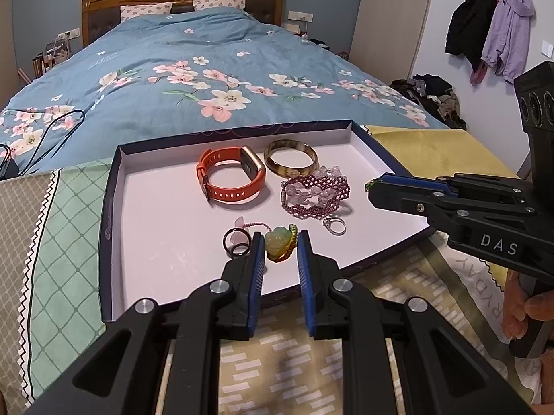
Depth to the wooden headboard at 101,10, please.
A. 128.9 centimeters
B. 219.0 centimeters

A

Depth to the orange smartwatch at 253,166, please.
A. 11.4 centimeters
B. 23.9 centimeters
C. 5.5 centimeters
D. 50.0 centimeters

B

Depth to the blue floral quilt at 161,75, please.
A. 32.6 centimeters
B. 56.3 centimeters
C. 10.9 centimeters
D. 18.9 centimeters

B

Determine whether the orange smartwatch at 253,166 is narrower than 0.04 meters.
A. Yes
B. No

B

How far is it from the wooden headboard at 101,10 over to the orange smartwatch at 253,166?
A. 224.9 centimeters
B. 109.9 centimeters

A

